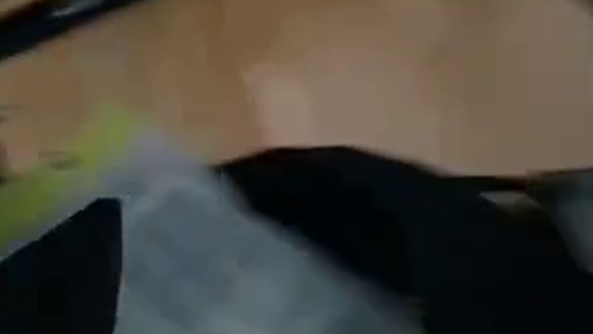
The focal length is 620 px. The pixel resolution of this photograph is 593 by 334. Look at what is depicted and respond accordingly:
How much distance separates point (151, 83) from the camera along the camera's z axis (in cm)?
56.5

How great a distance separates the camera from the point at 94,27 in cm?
66.3

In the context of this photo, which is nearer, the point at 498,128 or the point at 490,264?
the point at 490,264

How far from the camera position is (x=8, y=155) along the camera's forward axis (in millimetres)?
560

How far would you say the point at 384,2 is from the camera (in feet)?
1.789

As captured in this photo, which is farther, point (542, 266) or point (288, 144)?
point (288, 144)

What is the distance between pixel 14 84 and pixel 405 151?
439 mm

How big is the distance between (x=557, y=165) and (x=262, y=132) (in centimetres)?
20.2

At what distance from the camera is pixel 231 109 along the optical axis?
20.08 inches

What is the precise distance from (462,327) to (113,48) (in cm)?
59.4

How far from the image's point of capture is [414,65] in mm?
484

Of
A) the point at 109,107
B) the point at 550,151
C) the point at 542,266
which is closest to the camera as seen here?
the point at 542,266

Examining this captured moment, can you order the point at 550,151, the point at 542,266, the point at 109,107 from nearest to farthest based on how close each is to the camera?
1. the point at 542,266
2. the point at 550,151
3. the point at 109,107

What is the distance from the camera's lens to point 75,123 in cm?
56.0

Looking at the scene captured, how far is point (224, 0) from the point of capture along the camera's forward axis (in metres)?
0.621

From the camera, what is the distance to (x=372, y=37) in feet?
1.703

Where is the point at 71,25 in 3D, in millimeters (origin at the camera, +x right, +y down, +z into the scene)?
(-262, -164, 680)

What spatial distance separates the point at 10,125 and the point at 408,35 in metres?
0.393

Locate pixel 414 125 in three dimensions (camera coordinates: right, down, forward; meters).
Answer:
(0.080, -0.030, 0.448)

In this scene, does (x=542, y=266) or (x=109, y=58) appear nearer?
(x=542, y=266)

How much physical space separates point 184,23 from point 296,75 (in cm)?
16.7

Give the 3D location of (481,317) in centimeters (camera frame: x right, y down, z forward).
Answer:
(2.3, 1.9, 8.5)
